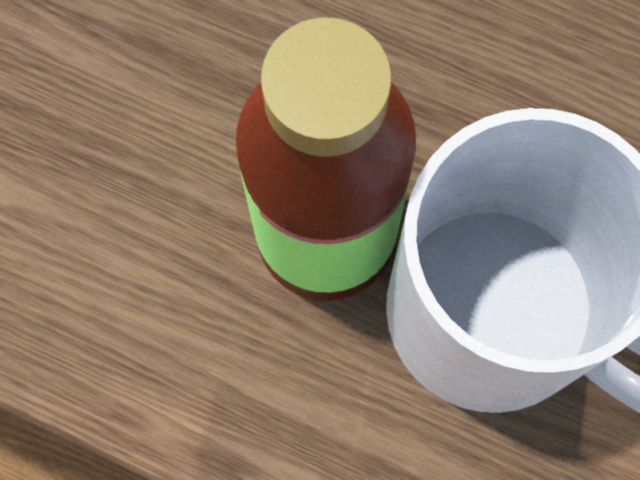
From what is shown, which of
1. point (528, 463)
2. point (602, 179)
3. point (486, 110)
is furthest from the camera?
point (486, 110)

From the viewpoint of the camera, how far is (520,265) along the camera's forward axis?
0.409 m

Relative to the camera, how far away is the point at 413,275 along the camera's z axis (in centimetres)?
31.2

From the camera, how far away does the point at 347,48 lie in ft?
0.915

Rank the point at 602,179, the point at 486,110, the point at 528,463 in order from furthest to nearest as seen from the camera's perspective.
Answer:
the point at 486,110 → the point at 528,463 → the point at 602,179

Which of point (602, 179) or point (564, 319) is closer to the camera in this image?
point (602, 179)

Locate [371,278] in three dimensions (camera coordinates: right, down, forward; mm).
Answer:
(17, 13, 401)

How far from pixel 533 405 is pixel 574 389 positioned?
0.049 ft

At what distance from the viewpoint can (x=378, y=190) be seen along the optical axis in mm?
309

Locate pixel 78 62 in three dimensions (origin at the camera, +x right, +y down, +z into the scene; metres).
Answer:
(-0.087, -0.064, 0.433)

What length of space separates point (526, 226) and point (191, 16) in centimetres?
14.3

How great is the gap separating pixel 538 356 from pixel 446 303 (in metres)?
0.035

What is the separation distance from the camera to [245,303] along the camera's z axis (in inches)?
16.17

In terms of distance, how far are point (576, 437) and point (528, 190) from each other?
0.280 feet

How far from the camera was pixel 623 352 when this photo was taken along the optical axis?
40.6 cm

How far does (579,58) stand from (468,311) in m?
0.103

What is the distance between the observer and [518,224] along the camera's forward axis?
1.355 feet

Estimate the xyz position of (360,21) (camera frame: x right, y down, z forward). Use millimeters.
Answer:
(15, -80, 436)

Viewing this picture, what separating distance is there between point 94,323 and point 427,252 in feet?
0.382

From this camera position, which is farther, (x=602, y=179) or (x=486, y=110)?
(x=486, y=110)

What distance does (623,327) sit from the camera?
1.077 feet

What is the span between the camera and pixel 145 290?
16.23 inches
